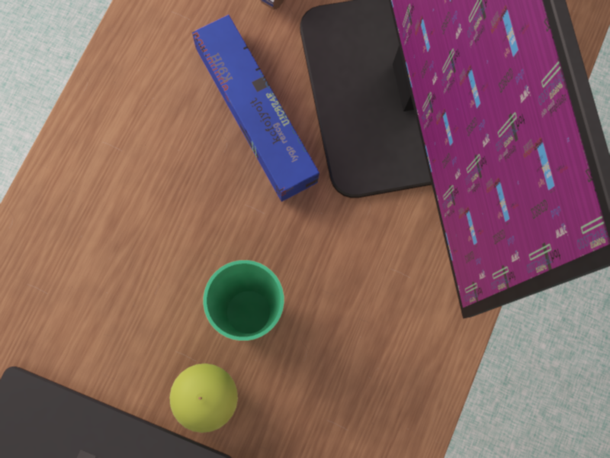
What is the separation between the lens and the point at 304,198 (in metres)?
0.78

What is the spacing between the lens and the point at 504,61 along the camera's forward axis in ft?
1.51

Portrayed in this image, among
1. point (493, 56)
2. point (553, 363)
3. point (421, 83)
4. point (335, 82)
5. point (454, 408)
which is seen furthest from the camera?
point (553, 363)

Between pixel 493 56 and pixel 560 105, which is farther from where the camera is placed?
pixel 493 56

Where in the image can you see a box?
[255, 108]

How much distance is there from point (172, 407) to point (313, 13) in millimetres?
439

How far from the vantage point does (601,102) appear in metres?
1.79

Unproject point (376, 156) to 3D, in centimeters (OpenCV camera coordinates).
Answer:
(7.5, -7.7, 78.2)

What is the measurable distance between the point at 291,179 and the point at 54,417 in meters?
0.32

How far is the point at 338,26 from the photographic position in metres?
0.81

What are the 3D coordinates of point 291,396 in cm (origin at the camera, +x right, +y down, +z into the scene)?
(-1.3, 16.6, 73.7)

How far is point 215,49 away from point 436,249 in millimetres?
309

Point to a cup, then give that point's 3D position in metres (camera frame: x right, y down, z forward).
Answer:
(243, 300), at (-0.062, 0.072, 0.751)

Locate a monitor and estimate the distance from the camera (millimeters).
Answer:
(475, 131), 538 millimeters

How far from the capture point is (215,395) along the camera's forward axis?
0.68 metres

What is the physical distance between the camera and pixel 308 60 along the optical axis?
0.80m

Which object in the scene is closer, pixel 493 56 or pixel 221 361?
pixel 493 56

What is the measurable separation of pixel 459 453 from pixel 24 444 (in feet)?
3.66

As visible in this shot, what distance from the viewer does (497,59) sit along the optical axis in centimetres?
47.0

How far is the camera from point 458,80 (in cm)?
55.5
